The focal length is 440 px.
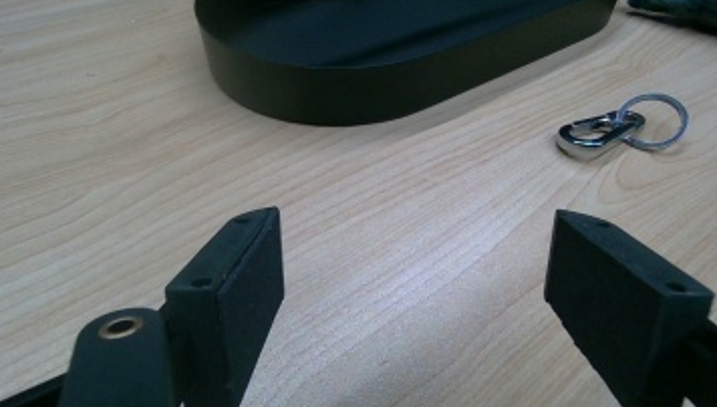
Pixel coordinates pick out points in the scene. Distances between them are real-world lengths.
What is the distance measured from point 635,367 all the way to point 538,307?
0.079 metres

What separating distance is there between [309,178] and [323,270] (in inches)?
1.92

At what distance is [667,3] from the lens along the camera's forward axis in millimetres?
283

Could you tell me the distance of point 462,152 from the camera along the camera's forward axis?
20.1 cm

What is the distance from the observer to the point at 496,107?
22.5cm

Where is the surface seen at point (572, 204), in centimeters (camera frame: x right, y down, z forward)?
(8.9, 0.0, 17.8)

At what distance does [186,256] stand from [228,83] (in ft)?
0.326

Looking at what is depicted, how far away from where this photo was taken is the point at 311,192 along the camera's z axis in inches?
7.25

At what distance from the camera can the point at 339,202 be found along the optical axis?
180 millimetres

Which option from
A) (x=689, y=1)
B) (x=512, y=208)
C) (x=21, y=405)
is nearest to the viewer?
(x=21, y=405)

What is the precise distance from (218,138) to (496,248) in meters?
0.135

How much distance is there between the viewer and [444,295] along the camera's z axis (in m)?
0.150

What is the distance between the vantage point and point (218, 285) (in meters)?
0.069

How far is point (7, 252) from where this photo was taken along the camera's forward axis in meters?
0.163

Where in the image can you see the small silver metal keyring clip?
(619, 131)

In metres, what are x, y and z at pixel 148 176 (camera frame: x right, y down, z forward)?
(-0.090, -0.012, 0.190)

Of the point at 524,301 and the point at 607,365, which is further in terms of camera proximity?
the point at 524,301

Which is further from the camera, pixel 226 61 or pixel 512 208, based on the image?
pixel 226 61
